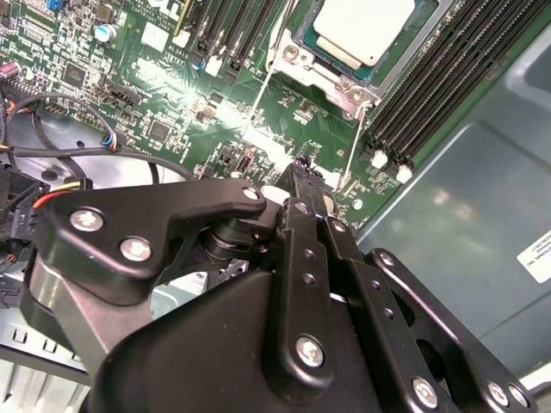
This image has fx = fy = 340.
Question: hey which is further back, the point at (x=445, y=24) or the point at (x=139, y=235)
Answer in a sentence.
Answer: I'd go with the point at (x=445, y=24).

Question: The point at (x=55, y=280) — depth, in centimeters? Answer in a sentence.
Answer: The point at (x=55, y=280) sits about 6.8 cm away.

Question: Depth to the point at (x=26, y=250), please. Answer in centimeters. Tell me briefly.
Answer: Maybe 17.3 cm.

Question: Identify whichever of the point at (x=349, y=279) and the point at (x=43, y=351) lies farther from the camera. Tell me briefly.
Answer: The point at (x=43, y=351), by depth.

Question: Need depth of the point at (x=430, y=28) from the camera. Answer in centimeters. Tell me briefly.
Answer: Looks like 18.7 cm.

